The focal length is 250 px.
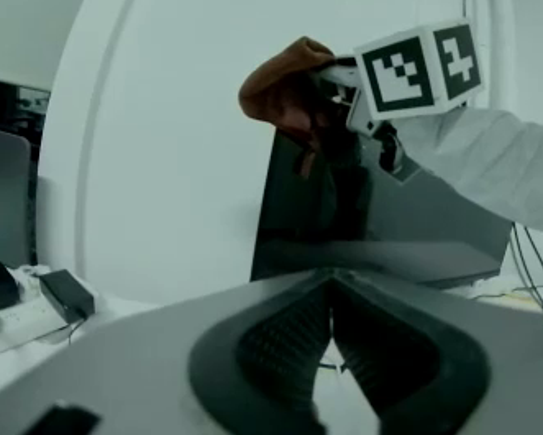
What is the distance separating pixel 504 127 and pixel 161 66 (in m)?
0.573

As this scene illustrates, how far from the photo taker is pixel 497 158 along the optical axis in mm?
144

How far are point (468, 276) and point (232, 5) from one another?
82.3cm

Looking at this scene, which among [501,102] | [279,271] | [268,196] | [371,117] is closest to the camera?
[371,117]

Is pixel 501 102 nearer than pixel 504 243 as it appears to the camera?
No

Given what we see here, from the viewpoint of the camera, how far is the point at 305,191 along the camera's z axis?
0.335 meters

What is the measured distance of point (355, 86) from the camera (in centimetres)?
19.8

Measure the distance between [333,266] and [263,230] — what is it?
126 mm

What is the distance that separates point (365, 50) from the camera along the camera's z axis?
14.8 cm

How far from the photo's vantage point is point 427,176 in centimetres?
35.6

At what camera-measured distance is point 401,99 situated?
5.94 inches

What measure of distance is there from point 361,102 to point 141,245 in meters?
0.520

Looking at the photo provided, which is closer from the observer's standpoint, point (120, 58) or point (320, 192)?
point (320, 192)

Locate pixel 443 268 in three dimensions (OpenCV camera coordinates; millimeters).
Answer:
(338, 122, 436)

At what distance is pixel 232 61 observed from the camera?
0.465 metres

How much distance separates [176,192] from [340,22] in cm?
56.6

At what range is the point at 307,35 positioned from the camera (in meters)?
0.475

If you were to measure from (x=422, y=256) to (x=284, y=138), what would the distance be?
0.334 metres

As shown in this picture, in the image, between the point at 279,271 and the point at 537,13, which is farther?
the point at 537,13

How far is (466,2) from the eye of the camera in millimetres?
492

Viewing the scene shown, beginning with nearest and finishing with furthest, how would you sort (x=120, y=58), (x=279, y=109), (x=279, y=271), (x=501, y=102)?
(x=279, y=109) → (x=279, y=271) → (x=120, y=58) → (x=501, y=102)

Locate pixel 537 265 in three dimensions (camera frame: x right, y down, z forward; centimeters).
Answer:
(96.3, 26.0, 63.0)

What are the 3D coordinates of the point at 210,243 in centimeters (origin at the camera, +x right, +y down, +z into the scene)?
(-13.1, 5.8, 56.2)
